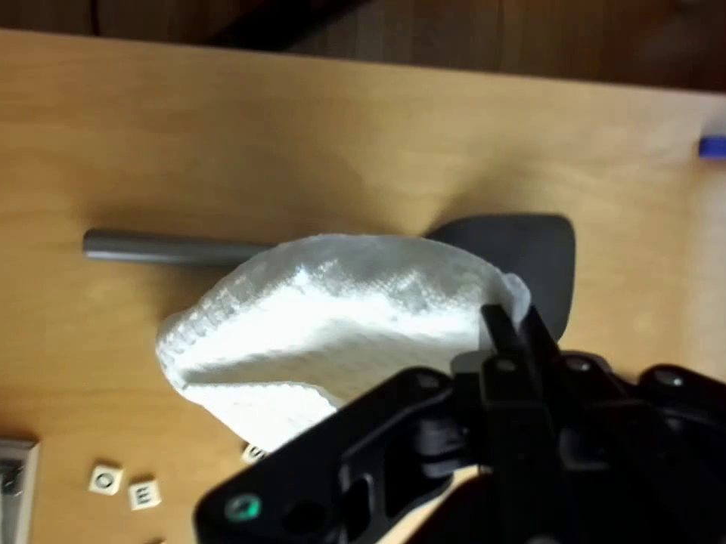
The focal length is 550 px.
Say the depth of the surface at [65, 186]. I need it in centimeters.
41.4cm

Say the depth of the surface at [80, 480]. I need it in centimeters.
43.5cm

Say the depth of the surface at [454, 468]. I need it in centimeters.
12.4cm

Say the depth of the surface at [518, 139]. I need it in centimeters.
40.9cm

